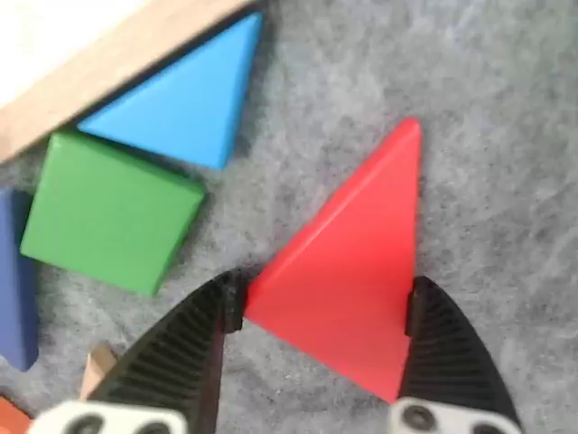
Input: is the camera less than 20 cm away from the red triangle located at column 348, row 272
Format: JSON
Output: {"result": true}
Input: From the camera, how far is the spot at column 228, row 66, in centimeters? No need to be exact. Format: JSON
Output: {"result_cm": 8}
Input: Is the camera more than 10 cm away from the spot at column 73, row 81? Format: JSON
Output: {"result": false}
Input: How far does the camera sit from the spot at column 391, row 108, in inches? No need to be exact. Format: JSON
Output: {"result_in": 4}
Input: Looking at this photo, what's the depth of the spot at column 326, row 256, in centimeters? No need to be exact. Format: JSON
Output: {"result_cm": 10}
